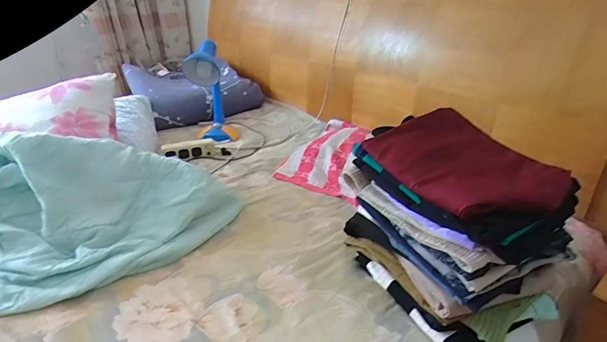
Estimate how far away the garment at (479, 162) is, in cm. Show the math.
Edges: (396, 127), (554, 211)
Real span ≈ 29.7 cm
Span in the image = √((554 − 396)² + (211 − 127)²) = 179 px
Focal length ≈ 390 px
Depth = focal length × real span / span in the image = 390 × 29.7 / 179 = 64.7 cm
